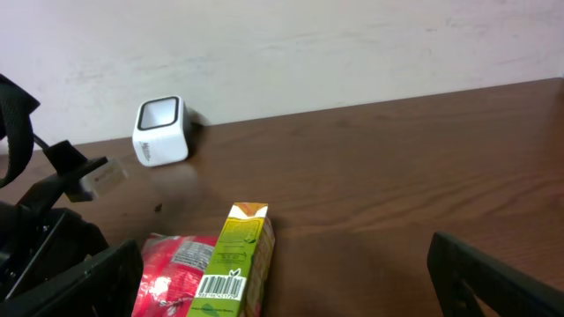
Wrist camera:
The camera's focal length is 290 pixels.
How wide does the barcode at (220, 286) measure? 1.6cm
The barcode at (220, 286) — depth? 21.6cm
